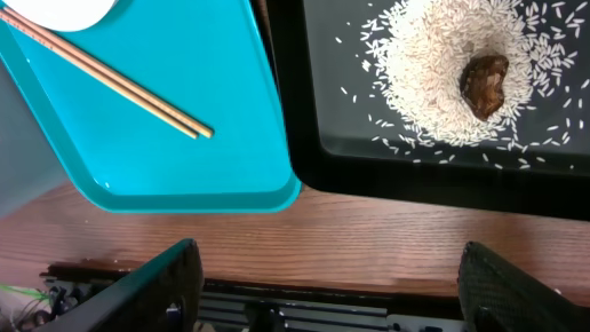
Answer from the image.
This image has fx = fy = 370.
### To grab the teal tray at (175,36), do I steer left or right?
left

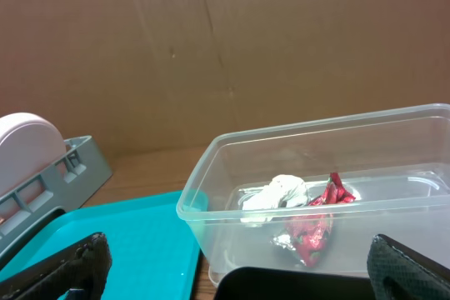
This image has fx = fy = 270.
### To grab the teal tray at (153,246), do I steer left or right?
left

